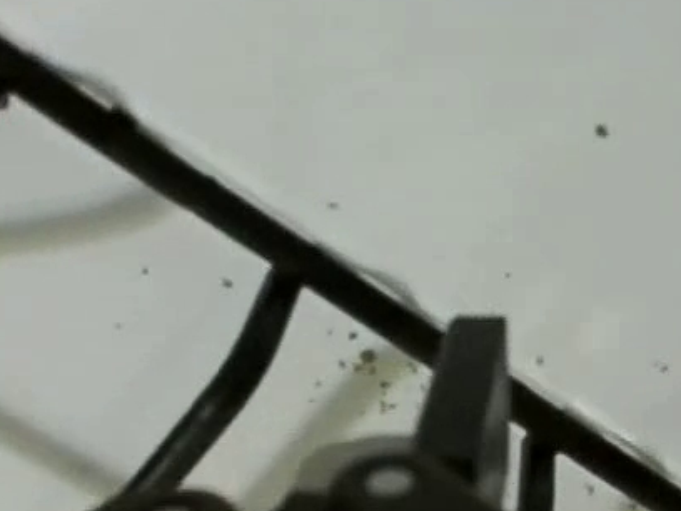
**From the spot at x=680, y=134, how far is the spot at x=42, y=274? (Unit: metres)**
About 0.128 m apart.

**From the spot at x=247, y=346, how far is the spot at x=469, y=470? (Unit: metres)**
About 0.129 m apart.

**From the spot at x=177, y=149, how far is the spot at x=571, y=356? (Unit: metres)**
About 0.079 m apart.

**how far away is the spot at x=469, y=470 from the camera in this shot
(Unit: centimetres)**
About 12.5 cm from the camera.

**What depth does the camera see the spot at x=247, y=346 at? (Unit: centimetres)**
Somewhere near 25.0 cm.

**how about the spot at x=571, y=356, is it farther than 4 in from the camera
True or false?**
True.

